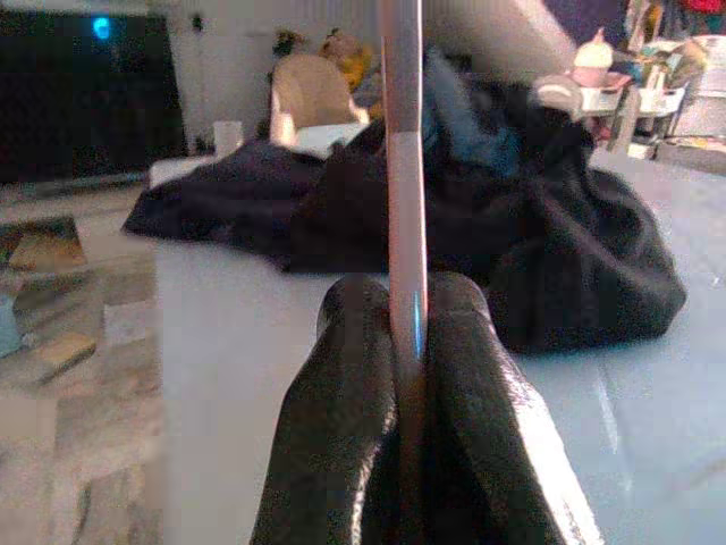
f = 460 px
Measure how far the spot at pixel (475, 99) and the spot at pixel (310, 428) are from each other.
A) 28.3 inches
B) 13.0 inches
B)
Which one is deeper in the image, the spot at pixel (677, 480) or the spot at pixel (317, 244)?
A) the spot at pixel (317, 244)
B) the spot at pixel (677, 480)
A)
Range to the spot at pixel (656, 483)?
A) 2.5 inches
B) 1.5 inches
C) 4.3 inches
D) 7.3 inches
D)
In terms of depth, which comes first from the camera: the spot at pixel (483, 169) or the spot at pixel (310, 428)?
A) the spot at pixel (483, 169)
B) the spot at pixel (310, 428)
B)
For this image, determine the depth of the spot at pixel (280, 292).
A) 12.6 inches
B) 3.5 inches
C) 6.6 inches
A)
More than 19 inches between the camera and the spot at pixel (475, 99)?
A) No
B) Yes
A)
Measure the spot at pixel (280, 292) to the spot at pixel (317, 244), straight line.
A) 0.9 inches
B) 1.8 inches
B)
Distance between the spot at pixel (677, 480) and the spot at pixel (656, 483) please
0.4 inches.
